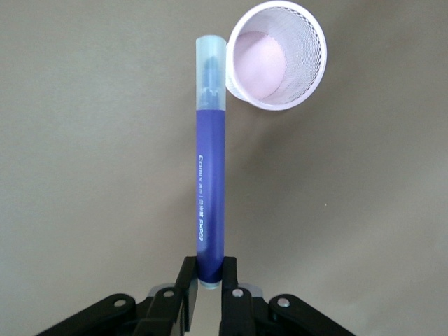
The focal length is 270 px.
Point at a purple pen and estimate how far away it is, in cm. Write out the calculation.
Location: (211, 45)
Endpoints: (211, 35), (211, 288)
Size in the image = 288 - 35 = 253 px
True size: about 13.4 cm
Depth = focal length * true size / size in the image = 270 * 13.4 / 253 = 14.3 cm
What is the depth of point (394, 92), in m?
0.361
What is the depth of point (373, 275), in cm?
44.5
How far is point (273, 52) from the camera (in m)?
0.322
